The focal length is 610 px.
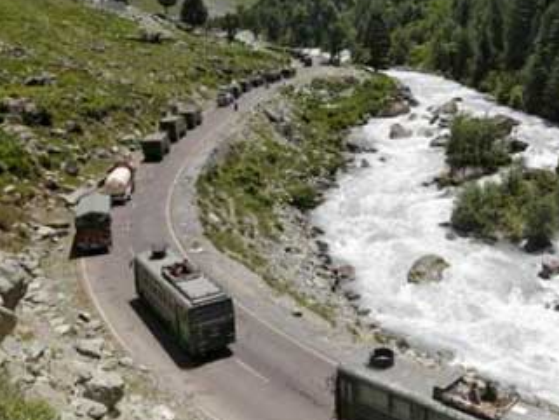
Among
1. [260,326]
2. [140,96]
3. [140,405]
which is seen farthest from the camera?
[140,96]

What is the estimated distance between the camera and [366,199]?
53.3 metres

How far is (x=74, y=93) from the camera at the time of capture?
56.9 metres

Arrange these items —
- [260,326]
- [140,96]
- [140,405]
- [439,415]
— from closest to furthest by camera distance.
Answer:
1. [439,415]
2. [140,405]
3. [260,326]
4. [140,96]

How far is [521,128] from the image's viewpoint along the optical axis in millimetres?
67840

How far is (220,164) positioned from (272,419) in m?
32.1

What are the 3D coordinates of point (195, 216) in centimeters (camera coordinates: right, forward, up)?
(-537, 4146, -41)

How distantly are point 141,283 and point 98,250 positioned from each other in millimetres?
7417

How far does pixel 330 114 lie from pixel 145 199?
131ft

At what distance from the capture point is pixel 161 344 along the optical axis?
27.2 meters

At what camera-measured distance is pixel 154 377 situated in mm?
24841

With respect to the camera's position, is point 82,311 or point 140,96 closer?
point 82,311

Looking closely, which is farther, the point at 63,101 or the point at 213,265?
the point at 63,101

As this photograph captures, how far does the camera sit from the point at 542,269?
1486 inches

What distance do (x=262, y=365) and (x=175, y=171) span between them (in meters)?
26.7

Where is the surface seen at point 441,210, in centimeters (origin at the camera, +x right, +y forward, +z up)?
(1334, 4880, 1)

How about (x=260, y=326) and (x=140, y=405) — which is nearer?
(x=140, y=405)

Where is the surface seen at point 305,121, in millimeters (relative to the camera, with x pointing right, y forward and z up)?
(3399, 74761, 10980)

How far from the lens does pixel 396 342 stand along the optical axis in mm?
31089

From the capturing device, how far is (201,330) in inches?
994

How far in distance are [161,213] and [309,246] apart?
34.3ft

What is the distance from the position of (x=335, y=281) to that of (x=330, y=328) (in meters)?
10.1

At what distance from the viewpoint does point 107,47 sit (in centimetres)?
7799
